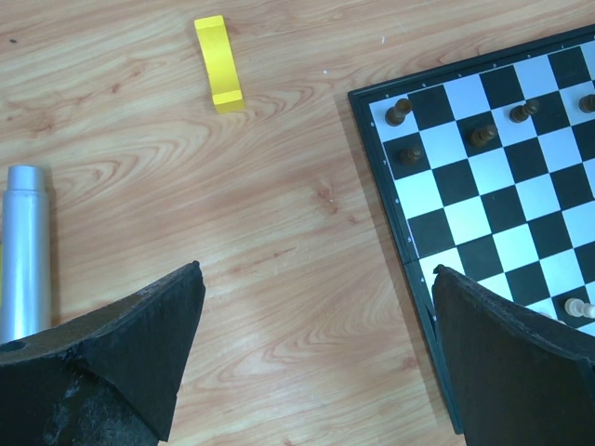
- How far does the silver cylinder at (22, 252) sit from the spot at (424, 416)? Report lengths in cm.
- 36.8 cm
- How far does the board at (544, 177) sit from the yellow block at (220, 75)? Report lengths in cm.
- 30.6 cm
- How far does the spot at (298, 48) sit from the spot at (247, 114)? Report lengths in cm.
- 7.8 cm
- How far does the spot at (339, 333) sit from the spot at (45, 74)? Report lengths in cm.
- 34.5 cm
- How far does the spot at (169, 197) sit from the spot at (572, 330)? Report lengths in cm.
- 32.9 cm
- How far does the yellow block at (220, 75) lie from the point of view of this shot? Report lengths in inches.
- 14.1 in
